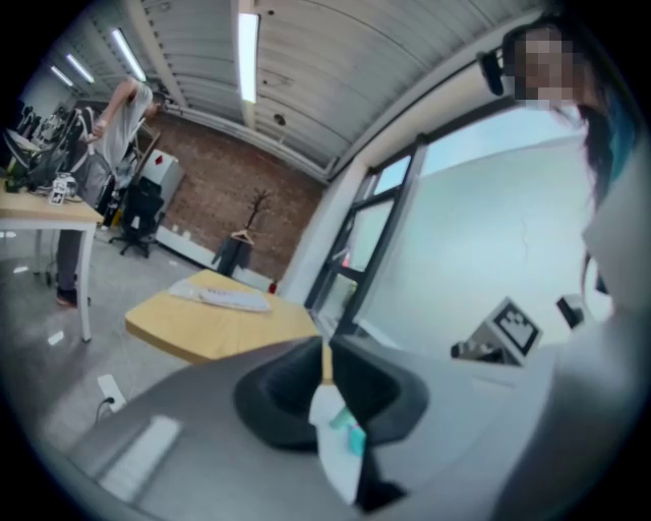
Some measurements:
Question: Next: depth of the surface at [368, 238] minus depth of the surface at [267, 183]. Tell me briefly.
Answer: About -1.0 m.

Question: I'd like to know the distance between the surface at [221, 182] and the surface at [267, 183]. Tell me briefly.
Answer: Just about 0.9 m.

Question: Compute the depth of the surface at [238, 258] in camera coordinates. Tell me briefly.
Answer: About 2.4 m.

